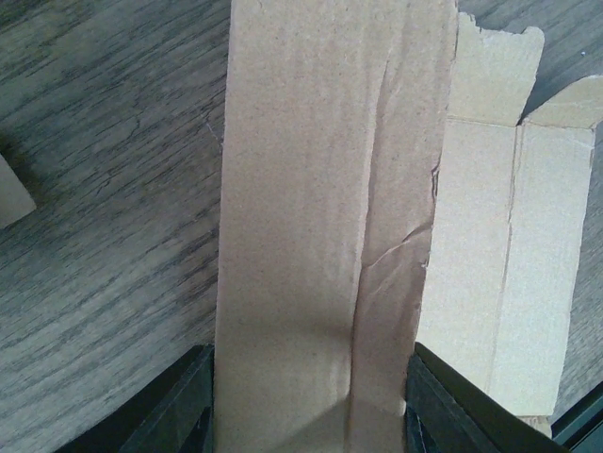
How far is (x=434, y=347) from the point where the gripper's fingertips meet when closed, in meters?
0.136

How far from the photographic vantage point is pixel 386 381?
85mm

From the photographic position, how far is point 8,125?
0.477 ft

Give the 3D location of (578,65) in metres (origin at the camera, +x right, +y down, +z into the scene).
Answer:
(0.157, -0.095, 0.211)

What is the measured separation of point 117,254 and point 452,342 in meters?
0.180

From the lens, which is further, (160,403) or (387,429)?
(387,429)

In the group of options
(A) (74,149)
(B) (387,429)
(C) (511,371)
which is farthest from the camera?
(C) (511,371)

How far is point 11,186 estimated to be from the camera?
13.5 cm

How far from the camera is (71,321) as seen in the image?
16.0 cm

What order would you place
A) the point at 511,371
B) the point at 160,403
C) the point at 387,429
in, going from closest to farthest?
1. the point at 160,403
2. the point at 387,429
3. the point at 511,371

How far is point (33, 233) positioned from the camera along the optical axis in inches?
5.99

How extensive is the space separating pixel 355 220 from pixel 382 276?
0.047 ft

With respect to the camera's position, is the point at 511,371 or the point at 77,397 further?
the point at 511,371

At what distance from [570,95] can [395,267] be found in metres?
0.172

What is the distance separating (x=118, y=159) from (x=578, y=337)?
28.7 centimetres

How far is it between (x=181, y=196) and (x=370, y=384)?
11.8 centimetres

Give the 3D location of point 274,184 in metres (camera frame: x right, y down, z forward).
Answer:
(-0.007, -0.010, 0.080)

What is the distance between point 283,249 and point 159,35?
0.416 ft

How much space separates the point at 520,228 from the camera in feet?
0.698

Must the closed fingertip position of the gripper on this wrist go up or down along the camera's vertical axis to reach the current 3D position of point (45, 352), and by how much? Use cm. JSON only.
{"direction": "down", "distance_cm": 1.9}

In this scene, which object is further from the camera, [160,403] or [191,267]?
[191,267]

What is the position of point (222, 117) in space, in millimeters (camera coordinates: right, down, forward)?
(-38, -51, 168)

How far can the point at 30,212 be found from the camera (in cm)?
15.1

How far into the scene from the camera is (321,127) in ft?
0.260

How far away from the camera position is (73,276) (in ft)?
0.518

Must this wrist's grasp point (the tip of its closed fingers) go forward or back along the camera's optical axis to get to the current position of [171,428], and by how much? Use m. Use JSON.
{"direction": "back", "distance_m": 0.027}

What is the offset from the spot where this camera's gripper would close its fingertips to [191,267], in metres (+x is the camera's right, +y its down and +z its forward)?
(-0.053, -0.017, 0.075)
